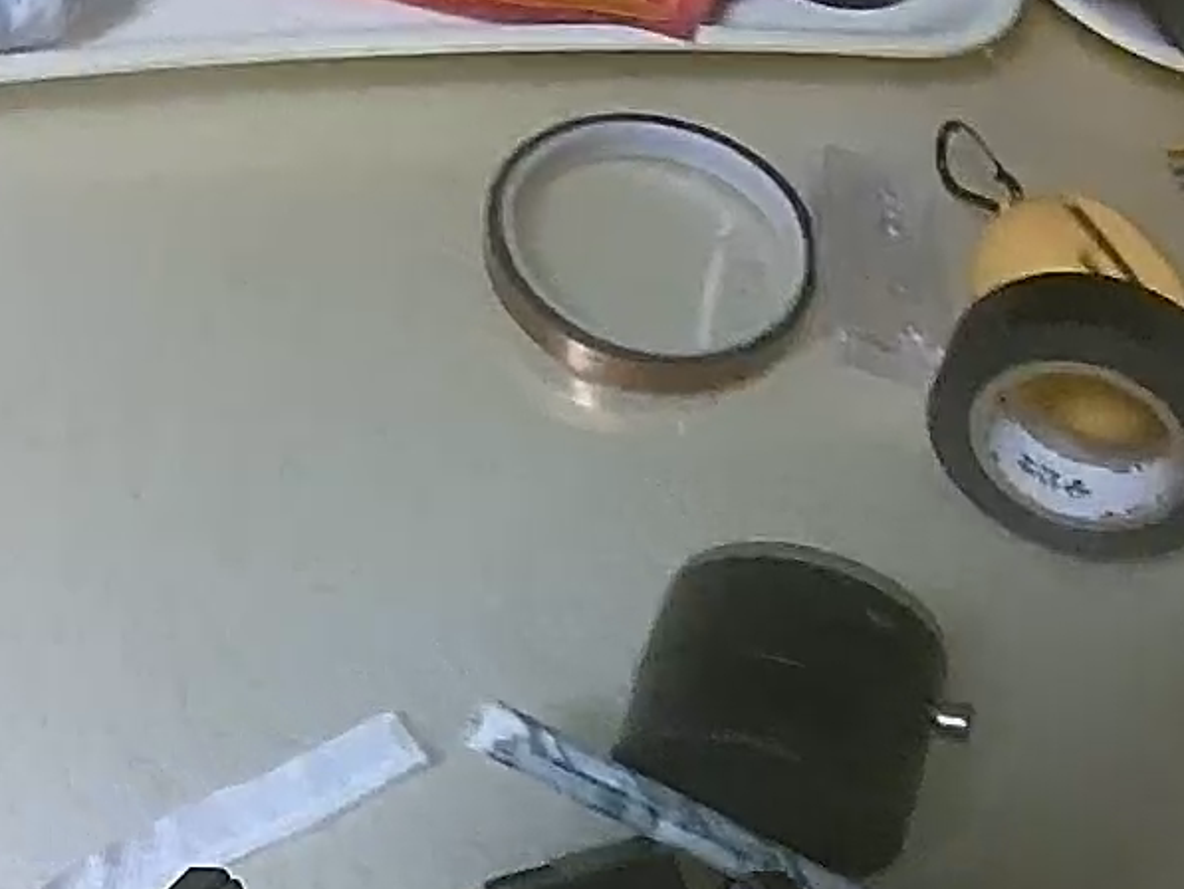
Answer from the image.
- Find a white tray and give the pixel.
- (x=302, y=40)
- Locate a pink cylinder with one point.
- not found
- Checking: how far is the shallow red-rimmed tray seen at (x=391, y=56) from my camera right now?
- not in frame
- Find a black tape roll. Give the pixel, then the depth in mm.
- (x=1087, y=421), 324 millimetres
